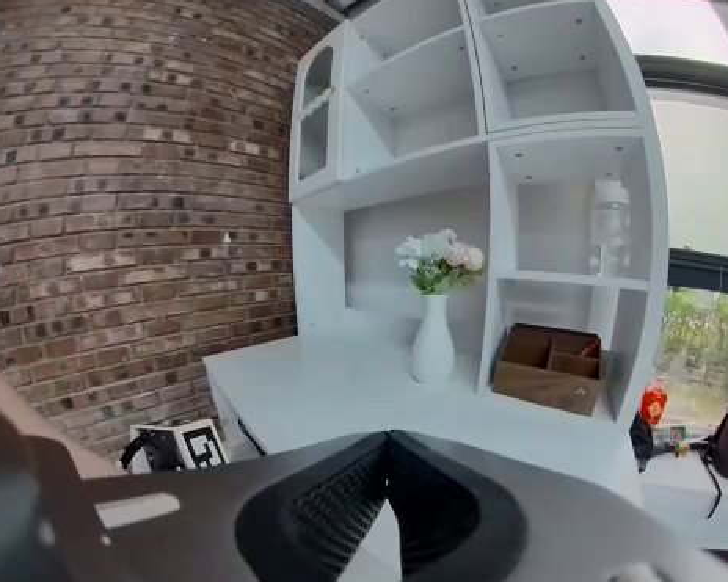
What's the distance from my viewpoint to the vase located at column 432, row 344? Reply in plain English.
About 47.2 cm from the camera.
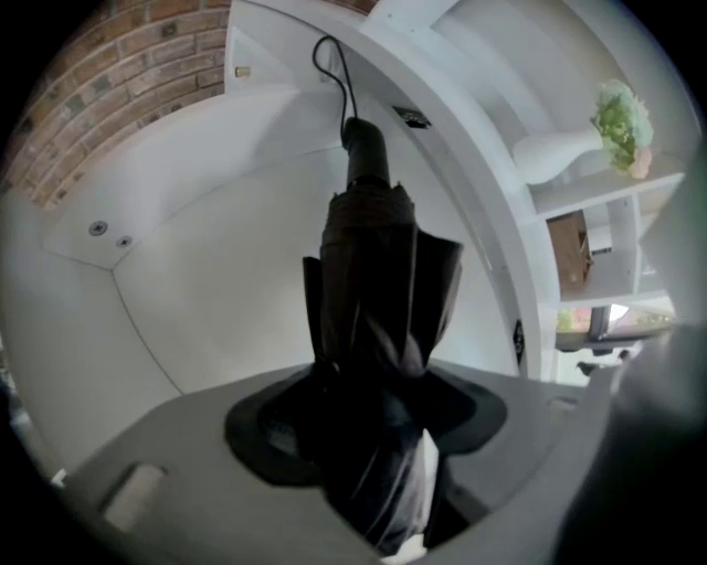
What's the distance from my viewpoint to the spot at pixel column 301, row 148? Reply in plain English.
About 13.8 cm from the camera.
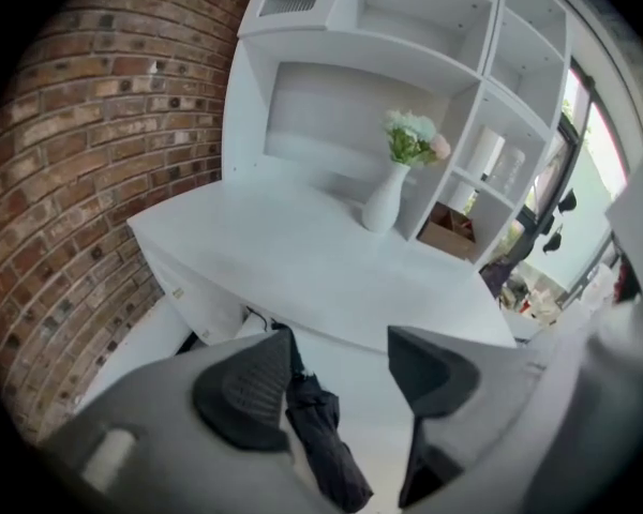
What's the distance from my viewpoint to the spot at pixel column 223, row 178? Reply in plain English.
About 51.9 cm from the camera.
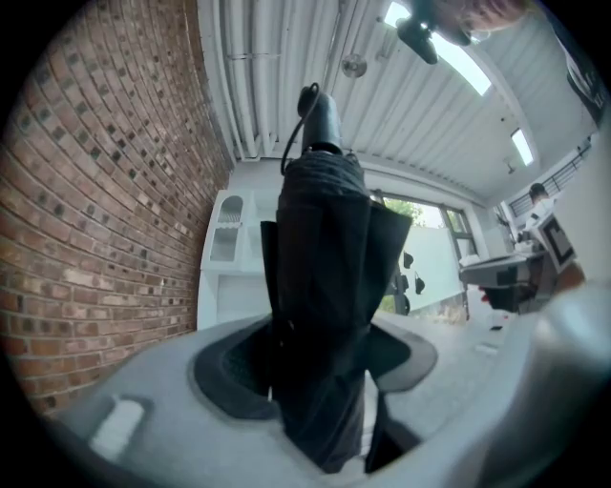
What's the distance from my viewpoint to the umbrella located at column 325, row 287? Reply in plain English.
About 6.8 cm from the camera.
